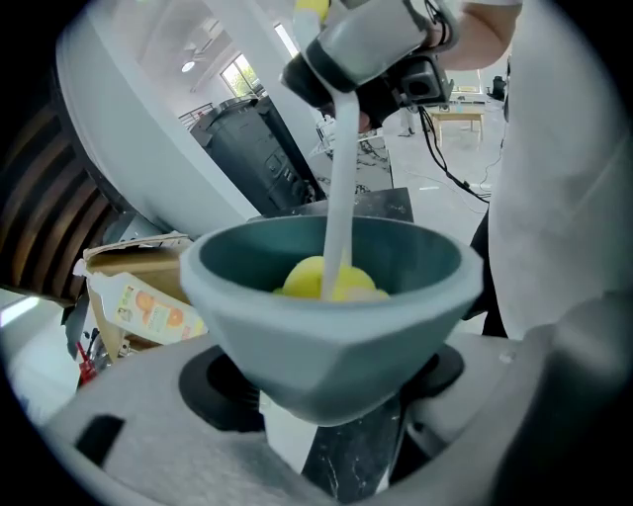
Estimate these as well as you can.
1. Give me the range from the camera to the spot at pixel (x=199, y=186).
572 millimetres
2. Compute the depth of the spot at pixel (x=325, y=181) in camera coordinates.
947 millimetres
3. Give an estimate of the distance between the spot at pixel (x=301, y=145) and the spot at pixel (x=199, y=186).
910 millimetres
4. Between the spot at pixel (x=301, y=145) and the spot at pixel (x=385, y=201), which is further from where the shot was taken?
the spot at pixel (x=301, y=145)
5. The spot at pixel (x=439, y=183) or the spot at pixel (x=311, y=128), farther from camera?
the spot at pixel (x=439, y=183)
